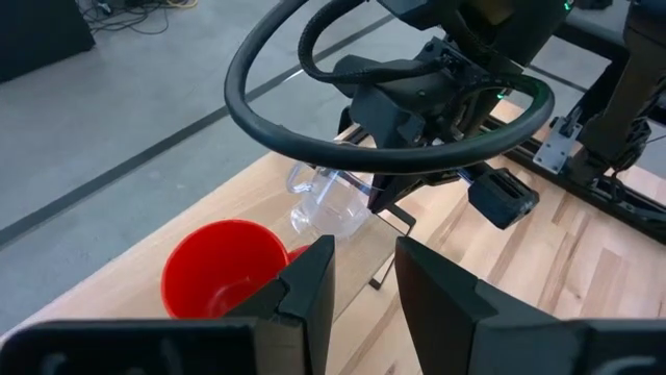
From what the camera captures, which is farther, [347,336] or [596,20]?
[596,20]

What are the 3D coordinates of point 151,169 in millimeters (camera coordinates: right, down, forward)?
(-859, -101, 1559)

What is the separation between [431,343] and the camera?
77mm

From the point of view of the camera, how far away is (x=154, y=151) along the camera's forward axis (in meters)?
1.623

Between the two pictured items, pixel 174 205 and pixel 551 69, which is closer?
pixel 174 205

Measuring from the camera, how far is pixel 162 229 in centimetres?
34.8

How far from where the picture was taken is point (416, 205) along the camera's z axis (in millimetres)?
589

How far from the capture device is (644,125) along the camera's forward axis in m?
0.502

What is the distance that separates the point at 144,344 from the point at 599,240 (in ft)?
2.400

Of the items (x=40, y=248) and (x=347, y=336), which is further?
(x=40, y=248)

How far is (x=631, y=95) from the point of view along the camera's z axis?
43.1 cm

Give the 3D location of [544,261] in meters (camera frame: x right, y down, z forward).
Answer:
(0.339, 0.115, 0.542)

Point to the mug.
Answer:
(222, 281)

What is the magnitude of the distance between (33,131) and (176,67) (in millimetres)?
805

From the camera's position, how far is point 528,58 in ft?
0.693

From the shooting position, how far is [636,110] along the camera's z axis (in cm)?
44.5

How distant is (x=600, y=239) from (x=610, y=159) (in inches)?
5.56

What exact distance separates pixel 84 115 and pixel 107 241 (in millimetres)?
814
